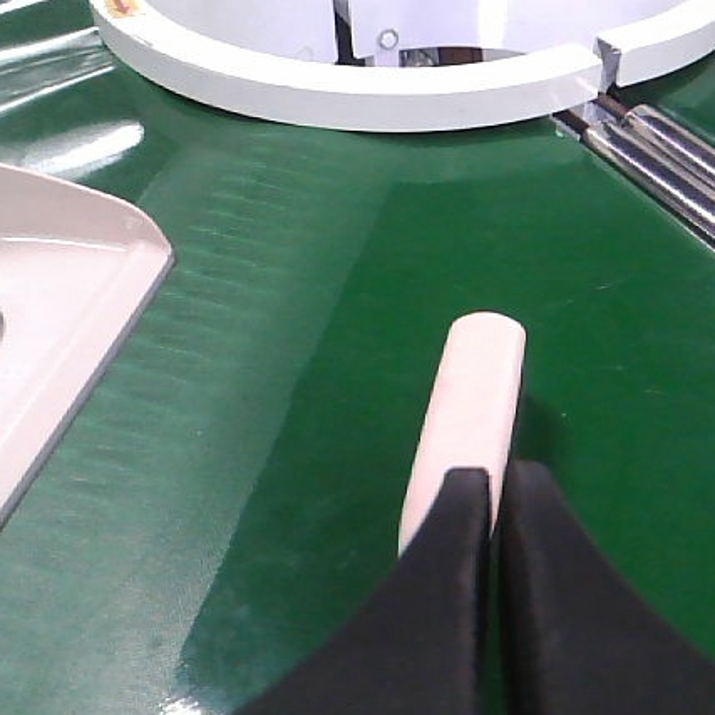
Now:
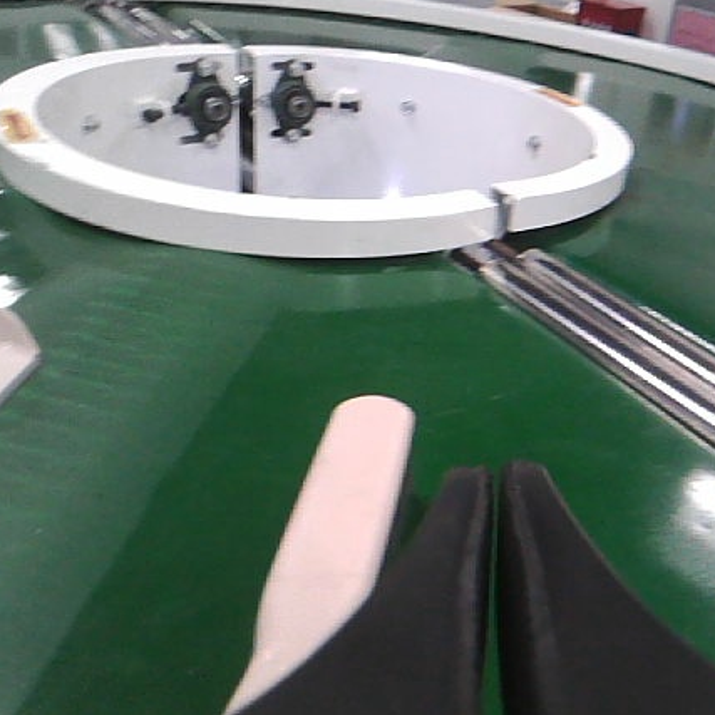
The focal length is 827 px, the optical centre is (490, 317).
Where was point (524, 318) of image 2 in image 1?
[634, 191]
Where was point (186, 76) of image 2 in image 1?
out of view
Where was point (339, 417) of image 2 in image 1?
[454, 336]
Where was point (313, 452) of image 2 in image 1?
[432, 350]
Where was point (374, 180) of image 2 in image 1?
[472, 5]
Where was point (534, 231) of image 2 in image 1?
[644, 83]
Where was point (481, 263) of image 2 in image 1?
[588, 124]
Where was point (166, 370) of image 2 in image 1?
[290, 265]
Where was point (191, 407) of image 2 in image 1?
[316, 304]
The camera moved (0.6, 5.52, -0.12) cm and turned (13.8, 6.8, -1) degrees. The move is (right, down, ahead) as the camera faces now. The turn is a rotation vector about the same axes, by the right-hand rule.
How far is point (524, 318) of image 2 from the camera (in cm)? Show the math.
In image 1: (634, 191)
Lens distortion: small
Corrected for the turn = (634, 191) rotated by (-13.8, -6.8, 1) degrees = (534, 394)
Disparity in y = 394 - 318 = 76 px
Pixels from centre = 394 - 317 = 77 px
Depth = (focal length * move down - pixels from centre * move ahead) / disparity = (827 * 5.52 - 77 * (-0.12)) / 76 = (4565.04 - (-9.24)) / 76 = 4574.28 / 76 = 60.2 cm
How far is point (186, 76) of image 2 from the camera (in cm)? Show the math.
In image 1: out of view, so can't triangulate
Estimated depth: about 100.9 cm
